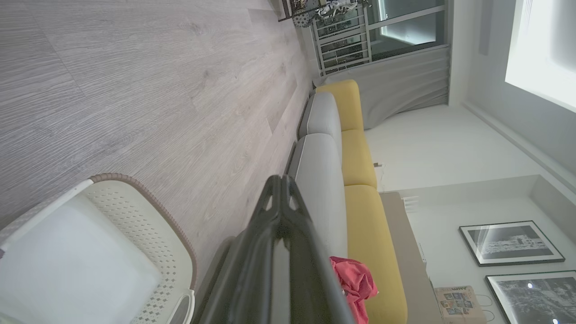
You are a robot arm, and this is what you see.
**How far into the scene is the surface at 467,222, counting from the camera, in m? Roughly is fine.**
2.18 meters

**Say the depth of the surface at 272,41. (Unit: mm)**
1794 millimeters

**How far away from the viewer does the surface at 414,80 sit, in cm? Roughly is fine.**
348 centimeters

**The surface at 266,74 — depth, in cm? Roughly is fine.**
152 centimeters

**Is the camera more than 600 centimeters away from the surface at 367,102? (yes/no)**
no

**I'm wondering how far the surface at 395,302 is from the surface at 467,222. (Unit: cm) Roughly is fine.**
159 centimeters

